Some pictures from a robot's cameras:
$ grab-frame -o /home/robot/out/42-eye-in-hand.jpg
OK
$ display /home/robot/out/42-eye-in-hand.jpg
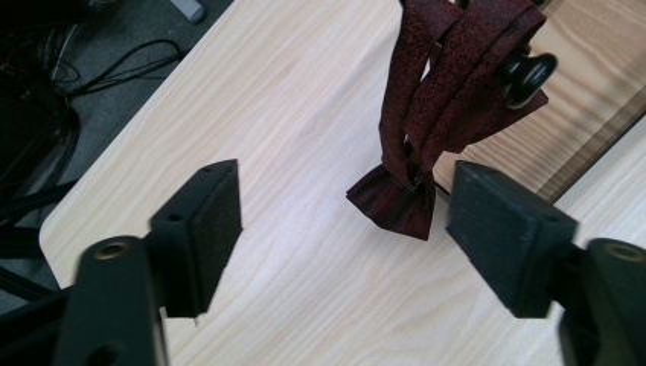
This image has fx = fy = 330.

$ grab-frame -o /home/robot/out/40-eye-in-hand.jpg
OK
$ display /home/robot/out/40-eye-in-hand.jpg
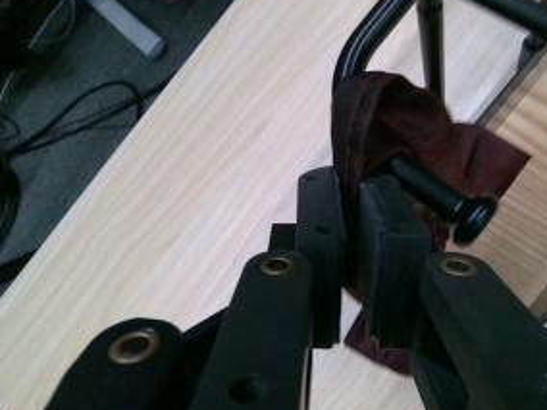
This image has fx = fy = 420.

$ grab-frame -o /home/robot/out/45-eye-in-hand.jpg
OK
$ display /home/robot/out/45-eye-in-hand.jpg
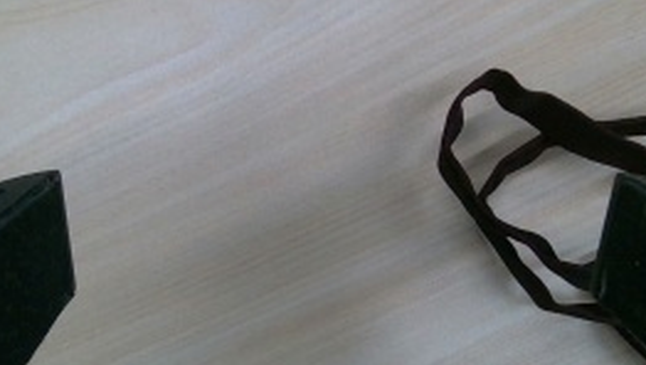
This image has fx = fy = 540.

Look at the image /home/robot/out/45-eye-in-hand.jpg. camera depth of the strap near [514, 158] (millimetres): 174
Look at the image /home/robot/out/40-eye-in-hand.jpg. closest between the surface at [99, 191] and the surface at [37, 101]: surface at [99, 191]
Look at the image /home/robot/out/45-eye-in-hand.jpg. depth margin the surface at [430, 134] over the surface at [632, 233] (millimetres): 87
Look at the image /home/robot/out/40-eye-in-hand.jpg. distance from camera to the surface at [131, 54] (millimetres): 1331
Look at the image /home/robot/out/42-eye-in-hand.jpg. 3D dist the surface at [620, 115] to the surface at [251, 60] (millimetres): 305
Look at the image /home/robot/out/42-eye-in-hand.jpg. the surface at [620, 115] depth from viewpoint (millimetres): 220
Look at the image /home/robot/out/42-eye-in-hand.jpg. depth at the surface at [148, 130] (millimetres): 358
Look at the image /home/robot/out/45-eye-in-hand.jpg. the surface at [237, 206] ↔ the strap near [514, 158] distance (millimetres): 89
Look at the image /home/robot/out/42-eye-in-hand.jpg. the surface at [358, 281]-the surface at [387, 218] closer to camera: surface at [387, 218]
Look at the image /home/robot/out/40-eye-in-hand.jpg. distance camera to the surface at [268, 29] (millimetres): 366
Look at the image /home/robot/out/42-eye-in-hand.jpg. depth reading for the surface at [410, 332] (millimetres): 242
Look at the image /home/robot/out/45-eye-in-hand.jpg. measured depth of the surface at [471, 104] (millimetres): 177
